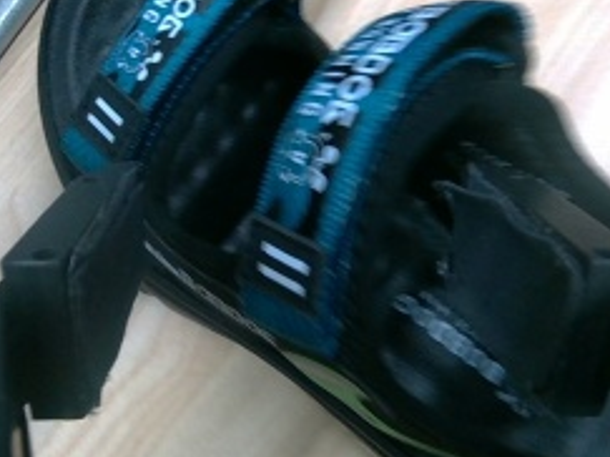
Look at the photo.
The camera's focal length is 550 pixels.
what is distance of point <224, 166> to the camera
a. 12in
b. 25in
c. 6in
c
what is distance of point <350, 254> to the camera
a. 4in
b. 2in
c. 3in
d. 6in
a
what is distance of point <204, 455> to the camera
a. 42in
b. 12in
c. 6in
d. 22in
c
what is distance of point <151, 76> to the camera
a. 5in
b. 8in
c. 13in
a
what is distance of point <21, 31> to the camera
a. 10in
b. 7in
b
